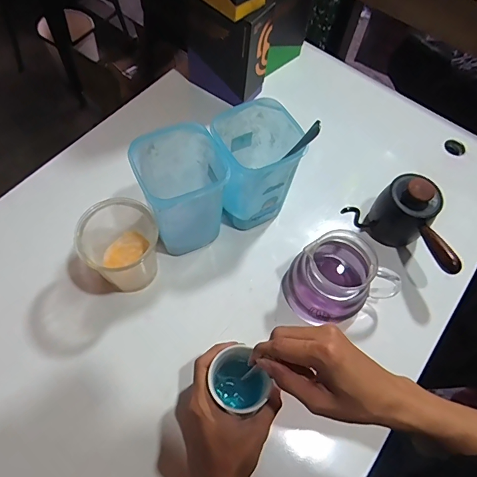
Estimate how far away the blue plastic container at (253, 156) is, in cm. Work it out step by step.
Endpoints: (257, 98), (257, 225)
Real span ≈ 16.9 cm
Span in pixels = 225 - 98 = 127 px
Focal length ≈ 390 px
Depth = focal length · real span / span in pixels = 390 · 16.9 / 127 = 51.9 cm
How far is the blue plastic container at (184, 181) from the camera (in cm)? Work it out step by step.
Endpoints: (163, 128), (210, 243)
Real span ≈ 15.7 cm
Span in pixels = √((210 - 163)² + (243 - 128)²) = 124 px
Depth = focal length · real span / span in pixels = 390 · 15.7 / 124 = 49.4 cm
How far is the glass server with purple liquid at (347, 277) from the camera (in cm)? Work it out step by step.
Endpoints: (291, 310), (376, 253)
Real span ≈ 12.7 cm
Span in pixels = √((376 - 291)² + (310 - 253)²) = 102 px
Depth = focal length · real span / span in pixels = 390 · 12.7 / 102 = 48.6 cm
